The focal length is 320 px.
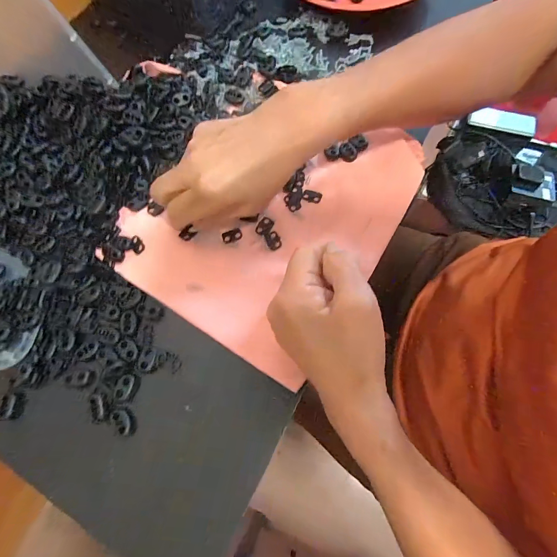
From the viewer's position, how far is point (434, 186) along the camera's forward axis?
0.613 meters

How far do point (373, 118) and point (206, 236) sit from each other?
0.171 meters

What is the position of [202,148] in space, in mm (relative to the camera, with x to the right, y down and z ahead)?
(-56, -96, 232)

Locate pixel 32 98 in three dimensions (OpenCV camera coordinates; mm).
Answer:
(-247, -181, 317)

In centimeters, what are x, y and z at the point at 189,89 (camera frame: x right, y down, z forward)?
(-9.6, -20.3, 34.0)

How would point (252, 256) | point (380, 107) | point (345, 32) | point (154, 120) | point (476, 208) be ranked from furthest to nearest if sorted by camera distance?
point (476, 208) > point (345, 32) > point (154, 120) > point (252, 256) > point (380, 107)

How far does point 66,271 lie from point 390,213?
0.289 meters

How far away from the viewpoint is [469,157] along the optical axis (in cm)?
60.2

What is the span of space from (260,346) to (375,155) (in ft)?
0.702

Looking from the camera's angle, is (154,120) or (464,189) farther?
(464,189)

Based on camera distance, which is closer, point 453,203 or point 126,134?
point 126,134

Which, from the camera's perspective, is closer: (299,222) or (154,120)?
(299,222)

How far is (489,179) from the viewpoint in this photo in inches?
23.21

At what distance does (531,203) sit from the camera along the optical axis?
1.842ft

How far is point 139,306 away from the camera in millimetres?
270

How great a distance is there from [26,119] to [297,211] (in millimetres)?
286

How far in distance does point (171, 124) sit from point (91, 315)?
0.204 m

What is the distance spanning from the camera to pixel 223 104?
338 millimetres

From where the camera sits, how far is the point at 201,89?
13.57 inches

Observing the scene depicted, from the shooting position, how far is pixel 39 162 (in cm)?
30.6

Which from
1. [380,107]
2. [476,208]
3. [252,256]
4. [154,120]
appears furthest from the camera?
[476,208]

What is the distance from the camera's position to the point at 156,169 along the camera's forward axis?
1.028ft

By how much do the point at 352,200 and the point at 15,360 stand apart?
1.028 ft
